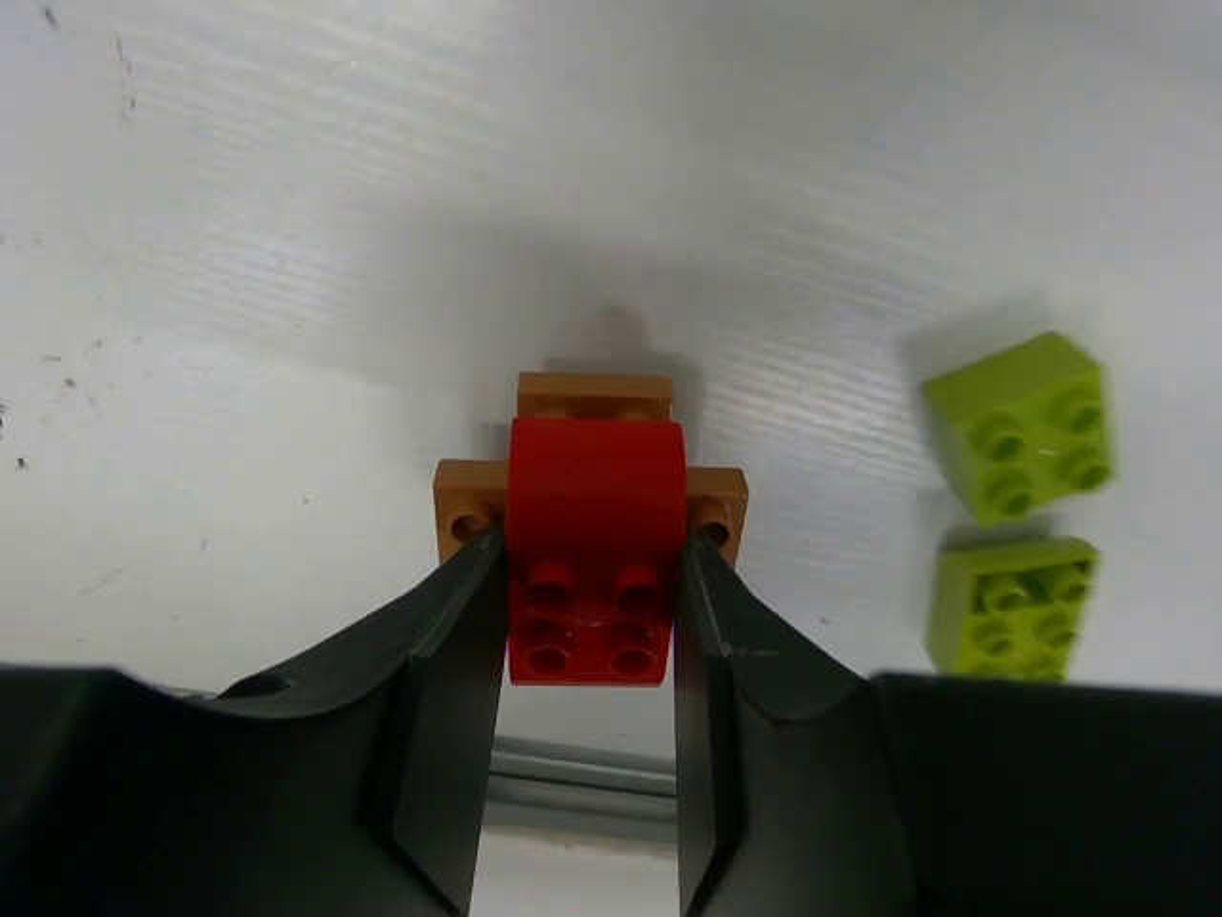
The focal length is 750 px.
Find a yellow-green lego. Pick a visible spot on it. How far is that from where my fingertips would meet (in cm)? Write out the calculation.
Where the fingertips would meet: pixel (580, 549), depth ≈ 14.9 cm
Yellow-green lego: pixel (1020, 419), depth ≈ 15.7 cm
Forward = object depth − fingertip depth = 15.7 − 14.9 = 0.8 cm
Right of the fingertips ≈ 9.2 cm
Down from the fingertips ≈ -2.6 cm
Total distance = √(forward² + right² + down²) = √(0.8² + 9.2² + (-2.6)²) = 9.6 cm
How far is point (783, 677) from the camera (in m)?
0.077
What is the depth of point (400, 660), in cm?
8.3
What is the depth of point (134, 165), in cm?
14.1
